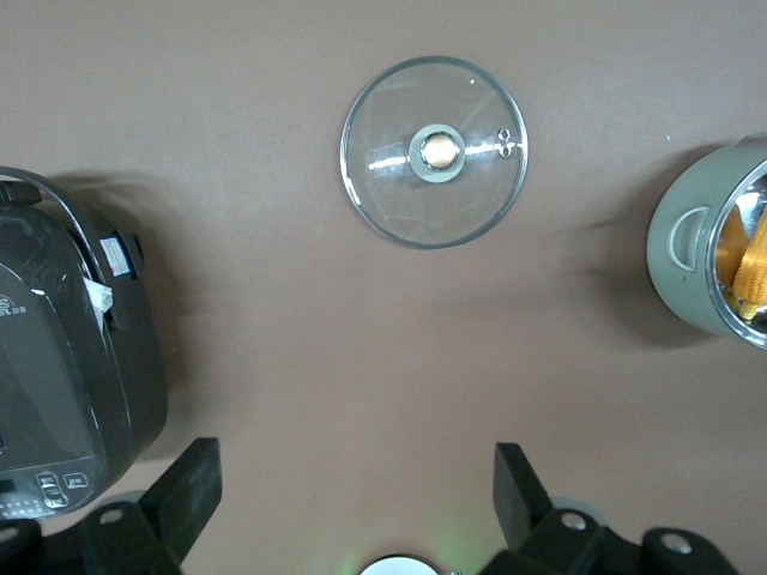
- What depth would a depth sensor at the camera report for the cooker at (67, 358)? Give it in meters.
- 0.453 m
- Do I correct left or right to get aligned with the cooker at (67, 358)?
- left
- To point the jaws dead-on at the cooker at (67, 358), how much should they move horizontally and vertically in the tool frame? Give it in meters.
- 0.305 m left; 0.028 m down
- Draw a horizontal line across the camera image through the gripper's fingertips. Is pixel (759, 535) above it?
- no
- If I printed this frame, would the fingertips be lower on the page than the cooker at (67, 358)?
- yes
